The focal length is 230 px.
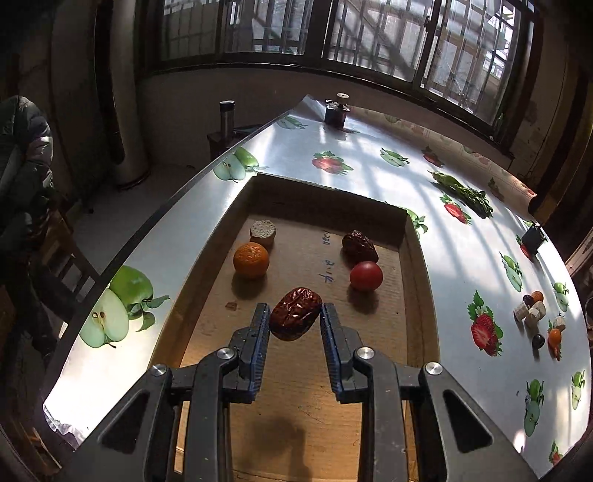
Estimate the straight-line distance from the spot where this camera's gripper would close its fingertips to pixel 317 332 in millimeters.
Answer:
67

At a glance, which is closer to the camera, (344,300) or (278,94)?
(344,300)

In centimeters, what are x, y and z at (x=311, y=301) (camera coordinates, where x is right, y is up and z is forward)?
(0.8, -2.8, 11.9)

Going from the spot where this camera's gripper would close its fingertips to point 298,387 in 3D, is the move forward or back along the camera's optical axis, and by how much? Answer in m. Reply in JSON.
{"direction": "forward", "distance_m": 0.022}

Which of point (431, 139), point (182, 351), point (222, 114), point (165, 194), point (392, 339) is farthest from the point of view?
point (165, 194)

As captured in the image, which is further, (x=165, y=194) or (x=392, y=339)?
(x=165, y=194)

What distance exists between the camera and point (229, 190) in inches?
11.27

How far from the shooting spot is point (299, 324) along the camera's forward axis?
0.11 m

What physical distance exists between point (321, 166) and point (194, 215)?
24.1cm

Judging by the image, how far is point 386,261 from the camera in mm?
251

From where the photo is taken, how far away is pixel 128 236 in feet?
3.71

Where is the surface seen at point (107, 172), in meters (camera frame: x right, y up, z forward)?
(-1.541, 0.630, 1.314)

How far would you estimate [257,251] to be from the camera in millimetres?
202

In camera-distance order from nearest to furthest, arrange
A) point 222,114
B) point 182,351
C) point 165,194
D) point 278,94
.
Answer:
1. point 182,351
2. point 222,114
3. point 278,94
4. point 165,194

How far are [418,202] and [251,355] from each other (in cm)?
38.2

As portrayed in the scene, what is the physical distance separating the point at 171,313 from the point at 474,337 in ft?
1.02

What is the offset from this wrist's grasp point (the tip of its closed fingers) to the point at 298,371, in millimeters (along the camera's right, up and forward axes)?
(3, -61, 30)

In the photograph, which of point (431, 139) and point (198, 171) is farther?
point (198, 171)

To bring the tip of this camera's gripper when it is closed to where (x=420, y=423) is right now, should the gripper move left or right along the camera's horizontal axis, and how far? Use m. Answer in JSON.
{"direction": "right", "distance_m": 0.040}

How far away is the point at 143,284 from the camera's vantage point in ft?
0.59

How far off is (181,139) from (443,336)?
1.86m

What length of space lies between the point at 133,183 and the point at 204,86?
0.93 m

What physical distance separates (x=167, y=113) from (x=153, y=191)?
1.989ft

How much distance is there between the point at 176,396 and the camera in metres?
0.06

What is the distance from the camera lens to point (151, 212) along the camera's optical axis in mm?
1283

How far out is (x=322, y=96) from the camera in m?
1.05

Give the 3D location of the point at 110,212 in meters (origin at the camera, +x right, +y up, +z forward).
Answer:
(-1.349, 0.274, 1.237)
